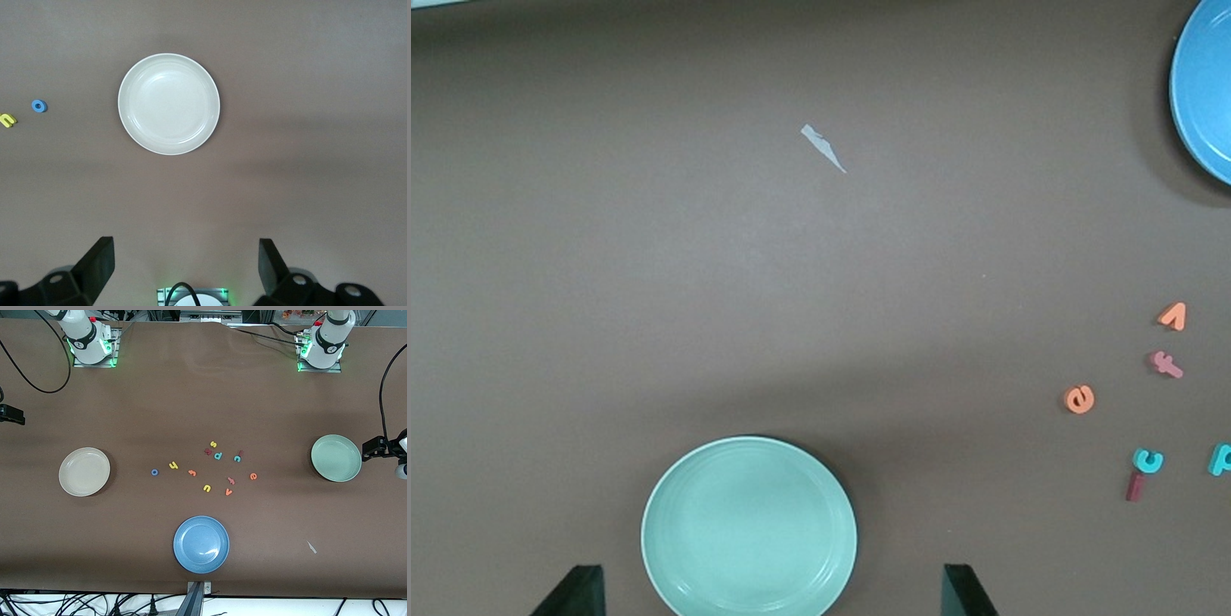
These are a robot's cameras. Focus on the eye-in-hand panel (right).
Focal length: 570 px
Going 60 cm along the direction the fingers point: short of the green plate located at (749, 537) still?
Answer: Nope
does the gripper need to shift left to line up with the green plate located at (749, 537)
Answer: Yep
